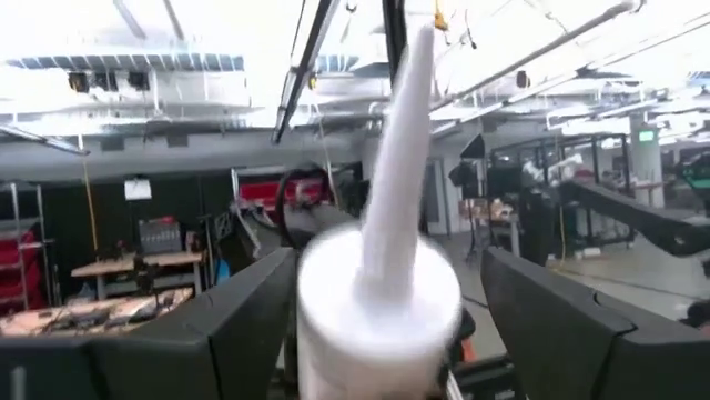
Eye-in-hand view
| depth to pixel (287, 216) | 32.4 cm |
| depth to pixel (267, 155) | 491.7 cm |
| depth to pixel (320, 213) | 33.1 cm |
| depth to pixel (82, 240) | 406.2 cm |
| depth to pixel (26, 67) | 337.4 cm |
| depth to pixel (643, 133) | 465.2 cm |
